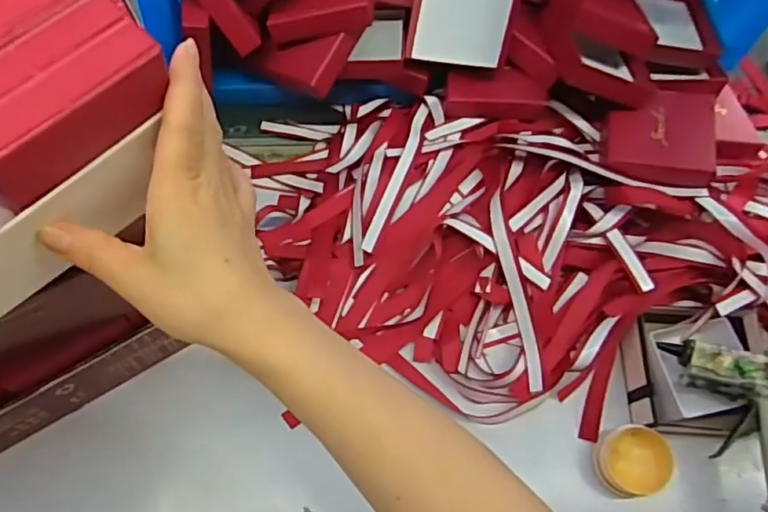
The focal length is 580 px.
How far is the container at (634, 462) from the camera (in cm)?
45.9
